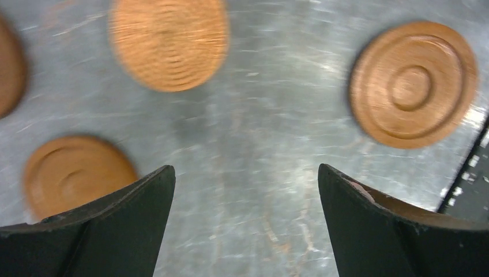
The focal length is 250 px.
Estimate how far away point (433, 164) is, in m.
0.246
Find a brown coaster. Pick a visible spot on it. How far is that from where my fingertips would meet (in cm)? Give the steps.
Where the fingertips would meet: at (245, 170), depth: about 14.9 cm
Brown coaster: at (413, 86), depth: about 22.2 cm
Forward = object depth - fingertip depth = 22.2 - 14.9 = 7.3 cm
Right of the fingertips: about 15.0 cm
Down from the fingertips: about -6.6 cm
Straight-line distance = sqrt(forward^2 + right^2 + down^2) = sqrt(7.3^2 + 15.0^2 + (-6.6)^2) = 17.9 cm
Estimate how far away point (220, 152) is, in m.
0.240
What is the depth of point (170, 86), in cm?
22.0
